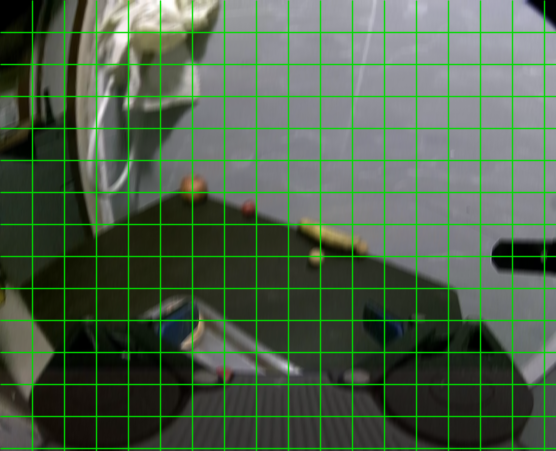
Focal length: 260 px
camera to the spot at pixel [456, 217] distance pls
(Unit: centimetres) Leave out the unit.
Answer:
40.8
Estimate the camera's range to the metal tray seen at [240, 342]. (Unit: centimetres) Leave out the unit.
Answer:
28.8
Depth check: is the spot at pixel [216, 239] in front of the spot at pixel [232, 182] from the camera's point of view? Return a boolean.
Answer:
True
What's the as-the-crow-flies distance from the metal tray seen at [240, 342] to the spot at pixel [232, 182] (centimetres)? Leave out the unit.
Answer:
38.2
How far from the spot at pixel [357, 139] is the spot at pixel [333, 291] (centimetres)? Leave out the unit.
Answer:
27.0
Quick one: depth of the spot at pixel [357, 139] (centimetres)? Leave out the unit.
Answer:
42.3
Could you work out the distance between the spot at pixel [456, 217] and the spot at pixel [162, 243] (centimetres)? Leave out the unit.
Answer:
54.8
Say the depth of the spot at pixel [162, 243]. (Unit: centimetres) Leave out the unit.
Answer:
43.1
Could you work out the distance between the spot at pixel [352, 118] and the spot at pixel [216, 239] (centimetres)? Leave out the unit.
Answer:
33.3
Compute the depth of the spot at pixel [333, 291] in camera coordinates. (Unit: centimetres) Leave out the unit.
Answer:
41.0
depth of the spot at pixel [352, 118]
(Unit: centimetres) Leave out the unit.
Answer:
40.8
